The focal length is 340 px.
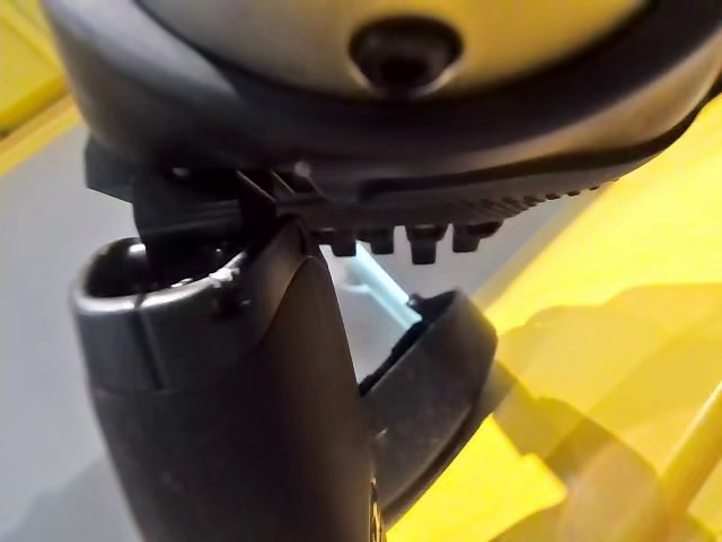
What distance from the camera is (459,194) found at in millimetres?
67

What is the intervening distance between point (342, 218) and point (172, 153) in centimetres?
3.4

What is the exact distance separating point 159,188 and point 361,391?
9.8 cm

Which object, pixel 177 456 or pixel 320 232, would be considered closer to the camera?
pixel 177 456

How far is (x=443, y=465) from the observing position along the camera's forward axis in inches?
5.48

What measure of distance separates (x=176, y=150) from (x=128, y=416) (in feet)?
0.139

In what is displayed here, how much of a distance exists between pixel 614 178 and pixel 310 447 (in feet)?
0.261

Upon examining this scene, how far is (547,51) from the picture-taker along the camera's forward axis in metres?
0.045

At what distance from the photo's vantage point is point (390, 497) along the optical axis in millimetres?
128

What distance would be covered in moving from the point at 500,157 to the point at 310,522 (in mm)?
80

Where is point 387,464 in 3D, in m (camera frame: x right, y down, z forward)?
(0.007, 0.070, 0.128)

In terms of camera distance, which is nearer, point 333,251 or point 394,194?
point 394,194

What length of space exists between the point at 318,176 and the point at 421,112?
0.020m

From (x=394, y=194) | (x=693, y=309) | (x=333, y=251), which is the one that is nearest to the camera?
(x=394, y=194)

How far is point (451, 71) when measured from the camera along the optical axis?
4.7 centimetres

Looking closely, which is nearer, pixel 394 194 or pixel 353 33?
pixel 353 33

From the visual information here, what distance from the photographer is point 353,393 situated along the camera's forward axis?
0.084 m

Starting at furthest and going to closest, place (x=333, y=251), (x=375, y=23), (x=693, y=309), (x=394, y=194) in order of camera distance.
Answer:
(x=693, y=309)
(x=333, y=251)
(x=394, y=194)
(x=375, y=23)

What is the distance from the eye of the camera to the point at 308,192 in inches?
2.70

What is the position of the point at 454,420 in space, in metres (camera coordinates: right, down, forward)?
(0.036, 0.059, 0.140)

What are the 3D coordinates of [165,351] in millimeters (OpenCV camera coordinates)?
(-30, 11, 51)

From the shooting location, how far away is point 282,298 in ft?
0.207

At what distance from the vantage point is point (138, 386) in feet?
0.168
